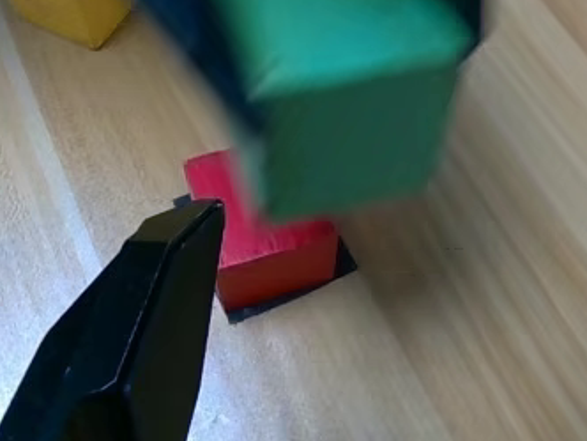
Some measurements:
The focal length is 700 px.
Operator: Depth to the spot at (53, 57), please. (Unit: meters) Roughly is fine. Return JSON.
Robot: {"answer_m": 0.30}
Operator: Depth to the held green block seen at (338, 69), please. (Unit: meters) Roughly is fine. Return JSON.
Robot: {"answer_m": 0.13}
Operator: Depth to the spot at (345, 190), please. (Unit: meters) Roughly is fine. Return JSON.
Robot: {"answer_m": 0.16}
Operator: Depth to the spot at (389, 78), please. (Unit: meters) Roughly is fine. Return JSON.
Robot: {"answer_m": 0.14}
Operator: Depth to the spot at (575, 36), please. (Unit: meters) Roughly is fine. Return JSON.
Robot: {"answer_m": 0.30}
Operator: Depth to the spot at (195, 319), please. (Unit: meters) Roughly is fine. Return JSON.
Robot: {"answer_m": 0.11}
